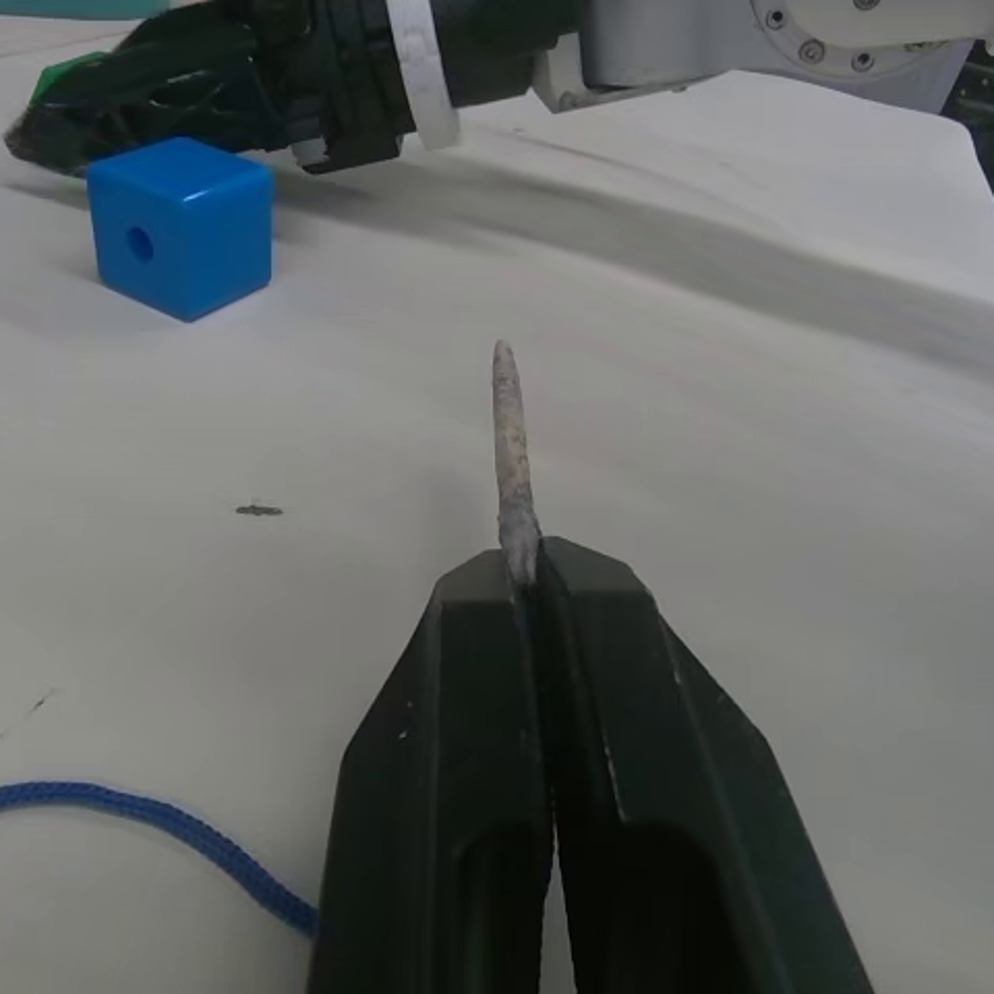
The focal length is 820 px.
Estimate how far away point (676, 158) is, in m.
0.345
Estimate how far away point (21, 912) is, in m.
0.086
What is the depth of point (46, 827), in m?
0.093
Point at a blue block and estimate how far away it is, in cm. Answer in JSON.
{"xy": [181, 226], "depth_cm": 17.0}
